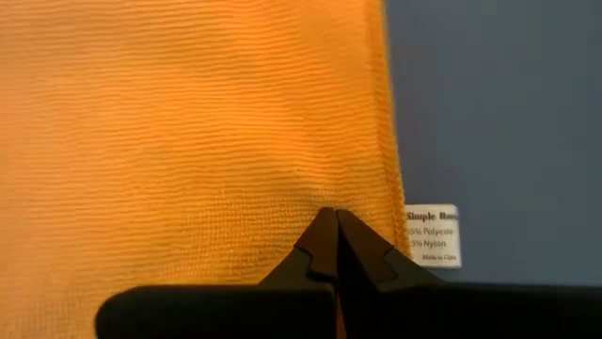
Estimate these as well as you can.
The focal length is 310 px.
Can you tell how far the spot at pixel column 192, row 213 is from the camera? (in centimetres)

about 12.0 cm

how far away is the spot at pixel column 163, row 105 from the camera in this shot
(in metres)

about 0.125 m

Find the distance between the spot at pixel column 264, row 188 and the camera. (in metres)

about 0.119 m

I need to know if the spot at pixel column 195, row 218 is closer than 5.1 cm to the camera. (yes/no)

no

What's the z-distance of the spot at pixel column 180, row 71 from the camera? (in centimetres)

about 12.6 cm

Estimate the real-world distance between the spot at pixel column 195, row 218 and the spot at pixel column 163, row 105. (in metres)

about 0.048 m

